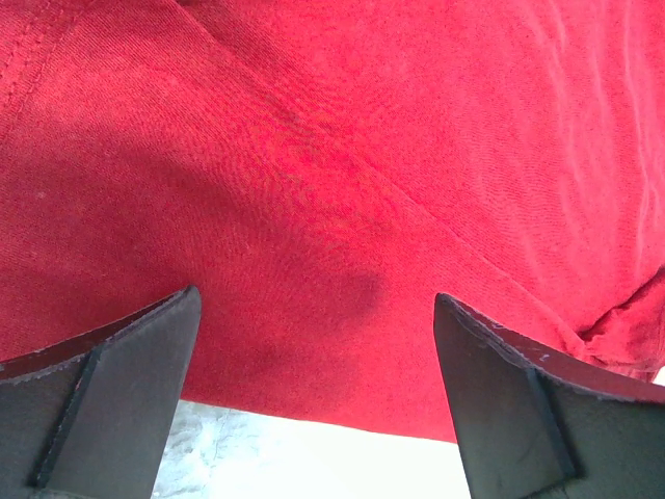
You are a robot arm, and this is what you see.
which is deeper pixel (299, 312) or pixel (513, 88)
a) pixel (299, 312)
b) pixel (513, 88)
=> b)
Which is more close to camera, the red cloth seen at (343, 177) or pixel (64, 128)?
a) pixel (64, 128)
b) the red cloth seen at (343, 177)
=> a)
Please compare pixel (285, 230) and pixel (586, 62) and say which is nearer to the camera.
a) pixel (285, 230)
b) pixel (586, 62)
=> a)
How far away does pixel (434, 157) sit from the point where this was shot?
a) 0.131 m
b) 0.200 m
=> b)
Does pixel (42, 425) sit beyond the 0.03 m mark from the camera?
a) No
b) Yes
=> b)
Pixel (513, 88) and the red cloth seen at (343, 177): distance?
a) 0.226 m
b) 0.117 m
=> b)
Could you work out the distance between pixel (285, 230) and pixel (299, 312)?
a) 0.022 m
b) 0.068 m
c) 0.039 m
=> c)
